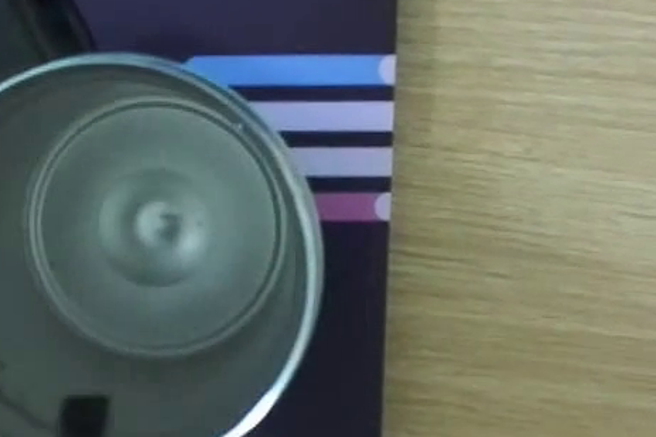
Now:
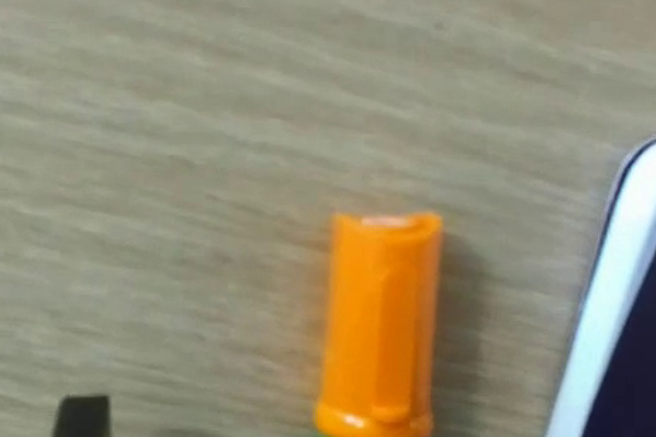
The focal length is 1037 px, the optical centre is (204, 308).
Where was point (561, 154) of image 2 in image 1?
out of view
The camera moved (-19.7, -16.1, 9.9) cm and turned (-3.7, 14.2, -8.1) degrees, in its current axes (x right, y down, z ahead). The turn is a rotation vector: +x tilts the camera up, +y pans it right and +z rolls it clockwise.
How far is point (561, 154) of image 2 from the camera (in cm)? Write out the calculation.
Match in image 1: out of view, so can't triangulate
Estimated depth ≈ 17.7 cm
